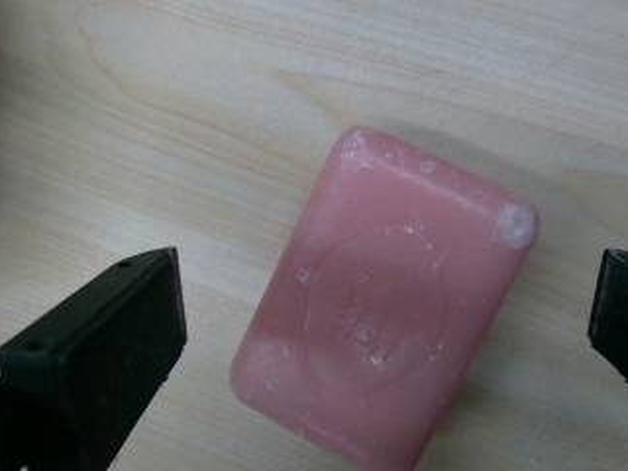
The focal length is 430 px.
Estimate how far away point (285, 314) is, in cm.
10.1
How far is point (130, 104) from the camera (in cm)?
13.6
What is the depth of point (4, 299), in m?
0.147
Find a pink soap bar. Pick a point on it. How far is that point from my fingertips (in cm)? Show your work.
Where the fingertips would meet: pixel (382, 260), depth ≈ 11.2 cm
Pink soap bar: pixel (409, 248), depth ≈ 9.5 cm
Forward = object depth - fingertip depth = 9.5 - 11.2 = -1.7 cm
Right of the fingertips ≈ 0.5 cm
Down from the fingertips ≈ -0.4 cm
Straight-line distance = sqrt(forward^2 + right^2 + down^2) = sqrt((-1.7)^2 + 0.5^2 + (-0.4)^2) = 1.8 cm
